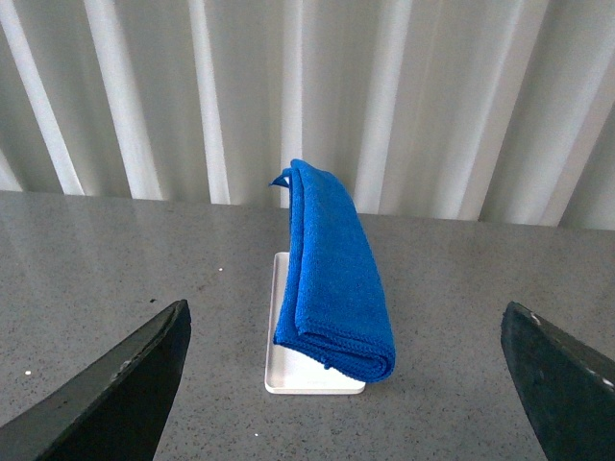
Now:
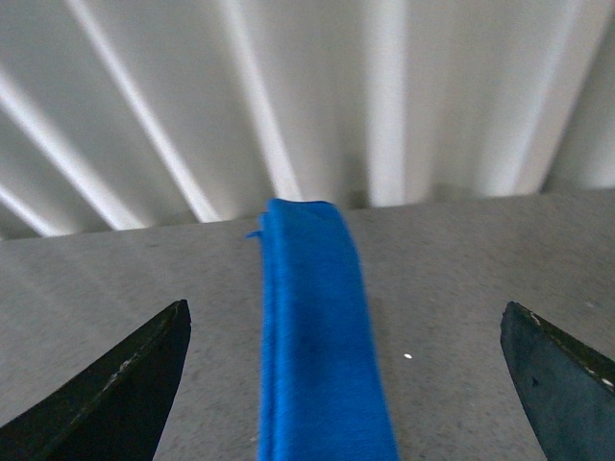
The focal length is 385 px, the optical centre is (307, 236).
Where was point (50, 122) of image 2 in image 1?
[131, 86]
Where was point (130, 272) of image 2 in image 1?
[145, 225]
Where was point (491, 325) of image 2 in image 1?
[441, 285]
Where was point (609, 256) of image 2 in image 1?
[523, 260]
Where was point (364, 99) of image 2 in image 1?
[365, 118]
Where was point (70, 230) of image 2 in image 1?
[93, 192]
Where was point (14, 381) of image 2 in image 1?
[27, 279]
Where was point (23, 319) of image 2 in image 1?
[39, 242]
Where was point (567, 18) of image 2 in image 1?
[494, 88]
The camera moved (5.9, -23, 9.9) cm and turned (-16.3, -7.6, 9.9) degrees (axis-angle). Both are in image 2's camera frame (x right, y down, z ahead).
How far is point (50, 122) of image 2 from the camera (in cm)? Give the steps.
Match in image 1: (131, 86)
Lens distortion: small
With the camera's turn undone = (131, 86) rotated by (16.3, 7.6, -9.9) degrees = (133, -11)
Parallax in y = -11 − 122 = -133 px
Pixels from centre = -11 − 236 = -247 px
Depth = (focal length × move down − pixels from centre × move ahead) ÷ parallax = (385 × (-23) − (-247) × 9.9) ÷ (-133) = (-8855 − (-2445.3)) ÷ (-133) = -6409.7 ÷ (-133) = 48.2 cm
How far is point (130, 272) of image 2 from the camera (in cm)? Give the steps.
Match in image 1: (145, 225)
Lens distortion: small
With the camera's turn undone = (145, 225) rotated by (16.3, 7.6, -9.9) degrees = (188, 139)
Parallax in y = 139 − 272 = -133 px
Pixels from centre = 139 − 236 = -97 px
Depth = (focal length × move down − pixels from centre × move ahead) ÷ parallax = (385 × (-23) − (-97) × 9.9) ÷ (-133) = (-8855 − (-960.3)) ÷ (-133) = -7894.7 ÷ (-133) = 59.4 cm
